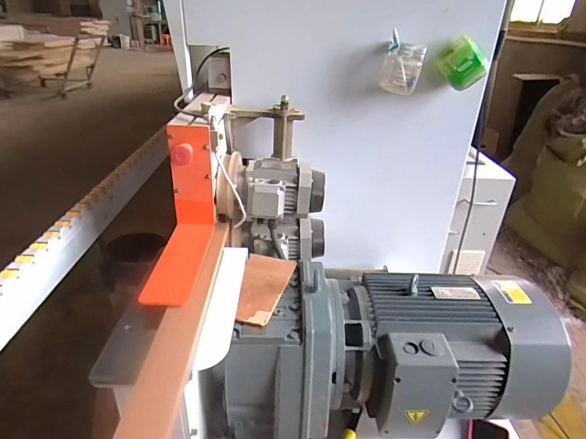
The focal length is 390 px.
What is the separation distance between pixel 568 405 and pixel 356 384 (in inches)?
50.83

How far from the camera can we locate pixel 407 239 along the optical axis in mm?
1237

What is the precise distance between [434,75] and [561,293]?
1912mm

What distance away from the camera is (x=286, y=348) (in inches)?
24.94

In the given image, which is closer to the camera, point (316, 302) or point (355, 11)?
point (316, 302)

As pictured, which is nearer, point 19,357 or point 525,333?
point 525,333

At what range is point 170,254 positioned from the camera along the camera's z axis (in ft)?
2.375

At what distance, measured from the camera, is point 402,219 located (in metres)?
1.216

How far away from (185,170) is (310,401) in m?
0.484

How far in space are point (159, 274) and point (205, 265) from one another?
8.1cm

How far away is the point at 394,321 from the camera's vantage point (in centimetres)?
67.0

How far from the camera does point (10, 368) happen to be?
4.548 ft

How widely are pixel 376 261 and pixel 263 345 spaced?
0.742 metres

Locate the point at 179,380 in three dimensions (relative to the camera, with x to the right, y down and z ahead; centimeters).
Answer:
(-14.6, 20.6, 50.0)

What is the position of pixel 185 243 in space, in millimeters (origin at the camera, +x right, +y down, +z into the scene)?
(-208, 46, 757)

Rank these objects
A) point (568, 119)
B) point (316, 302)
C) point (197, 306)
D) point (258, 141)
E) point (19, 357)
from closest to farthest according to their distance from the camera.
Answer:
point (197, 306) → point (316, 302) → point (258, 141) → point (19, 357) → point (568, 119)

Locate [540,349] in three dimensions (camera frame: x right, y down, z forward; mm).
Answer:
(435, 229, 681)

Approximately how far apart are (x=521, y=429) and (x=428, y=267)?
0.745 m

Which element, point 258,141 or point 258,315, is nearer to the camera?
point 258,315

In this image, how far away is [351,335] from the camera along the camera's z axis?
66.8 centimetres

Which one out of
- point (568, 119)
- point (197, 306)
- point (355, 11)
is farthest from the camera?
point (568, 119)

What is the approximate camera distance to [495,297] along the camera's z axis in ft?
2.434

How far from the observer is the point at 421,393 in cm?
63.2
